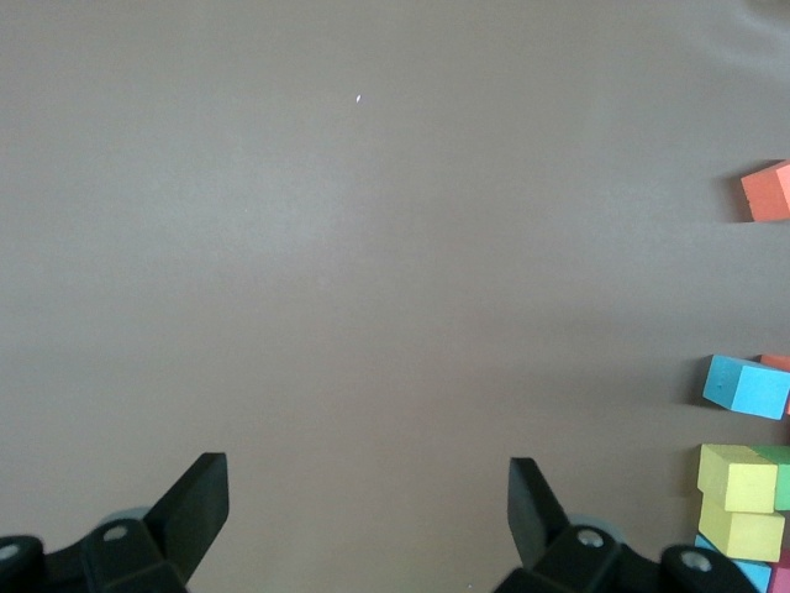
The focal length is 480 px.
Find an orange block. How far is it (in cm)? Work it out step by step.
Location: (767, 188)
Opposite edges: (765, 168), (765, 220)
Span in the image = 220 - 168 = 52 px
Actual span ≈ 6.5 cm
Distance from the camera = focal length · actual span / span in the image = 480 · 6.5 / 52 = 60.0 cm
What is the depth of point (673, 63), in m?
0.596
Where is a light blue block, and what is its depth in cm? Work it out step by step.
Location: (744, 386)
Opposite edges: (741, 411), (753, 362)
Span in the image = √((753 - 741)² + (411 - 362)²) = 50 px
Actual span ≈ 6.1 cm
Distance from the camera = focal length · actual span / span in the image = 480 · 6.1 / 50 = 58.6 cm
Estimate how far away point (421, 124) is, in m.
0.617
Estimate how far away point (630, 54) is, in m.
0.598
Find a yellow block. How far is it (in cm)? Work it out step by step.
Location: (736, 478)
Opposite edges: (734, 511), (740, 444)
Span in the image = √((740 - 734)² + (511 - 444)²) = 67 px
Actual span ≈ 8.6 cm
Distance from the camera = focal length · actual span / span in the image = 480 · 8.6 / 67 = 61.6 cm
